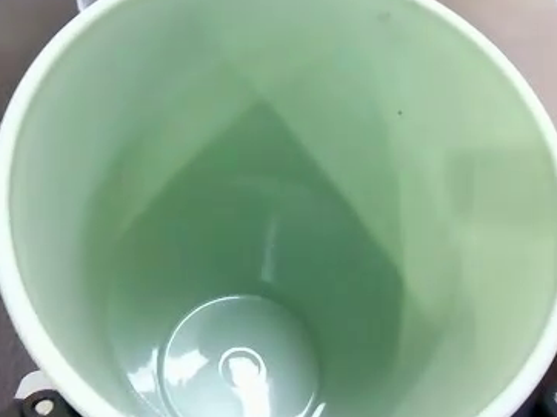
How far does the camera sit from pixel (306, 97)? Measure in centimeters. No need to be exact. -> about 13 centimeters
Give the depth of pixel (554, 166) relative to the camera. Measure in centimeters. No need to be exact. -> about 9 centimeters
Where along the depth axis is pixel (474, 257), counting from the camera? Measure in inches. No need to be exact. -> about 4 inches
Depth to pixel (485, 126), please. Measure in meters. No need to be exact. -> about 0.10 meters
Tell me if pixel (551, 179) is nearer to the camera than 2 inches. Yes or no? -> no
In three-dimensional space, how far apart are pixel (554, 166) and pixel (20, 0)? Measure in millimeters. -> about 309 millimeters
